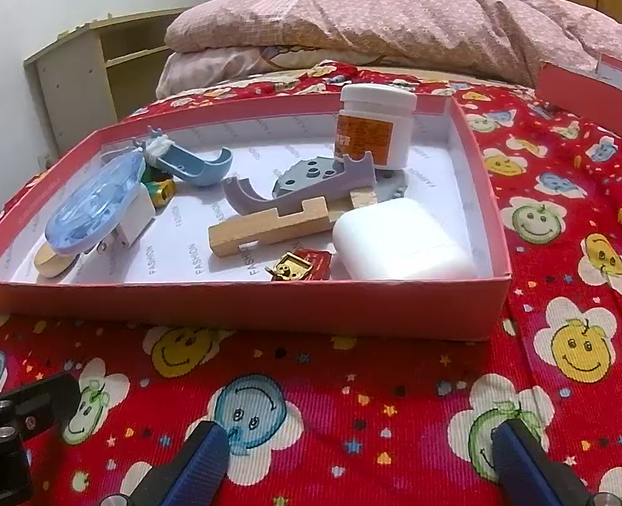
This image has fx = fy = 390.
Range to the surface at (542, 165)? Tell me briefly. About 22.7 centimeters from the camera.
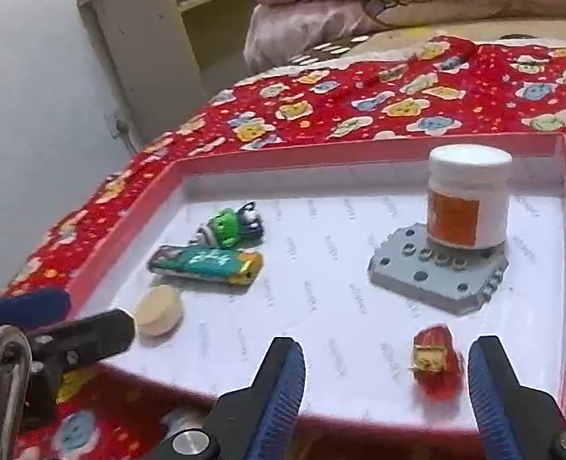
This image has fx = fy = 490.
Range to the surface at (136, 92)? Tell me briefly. About 156.2 centimeters from the camera.
